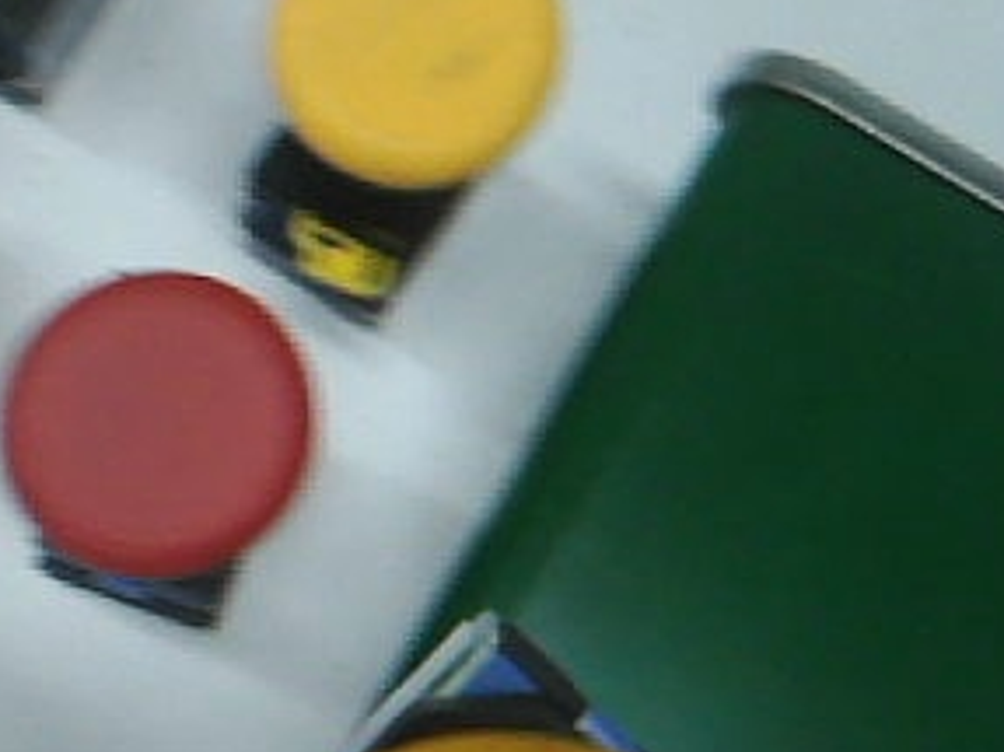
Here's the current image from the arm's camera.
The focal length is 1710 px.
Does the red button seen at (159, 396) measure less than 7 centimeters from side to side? Yes
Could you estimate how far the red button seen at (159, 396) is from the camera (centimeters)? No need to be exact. 21
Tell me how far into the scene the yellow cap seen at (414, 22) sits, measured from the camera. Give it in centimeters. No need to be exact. 22
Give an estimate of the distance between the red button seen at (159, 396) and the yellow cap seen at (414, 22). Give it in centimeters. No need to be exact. 6
